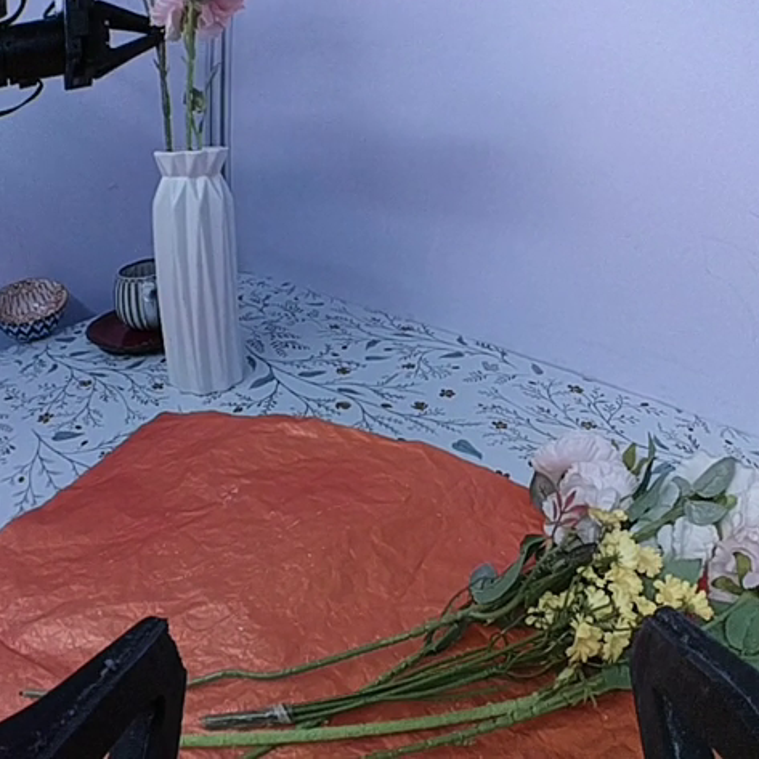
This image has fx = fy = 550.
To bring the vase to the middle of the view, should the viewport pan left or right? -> Left.
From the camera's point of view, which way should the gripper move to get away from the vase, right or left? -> Right.
